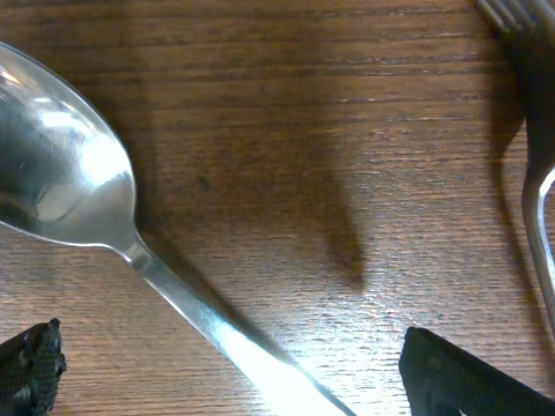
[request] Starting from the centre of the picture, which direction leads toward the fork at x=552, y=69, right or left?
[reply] right
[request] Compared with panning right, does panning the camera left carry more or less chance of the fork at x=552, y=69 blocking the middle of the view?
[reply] less
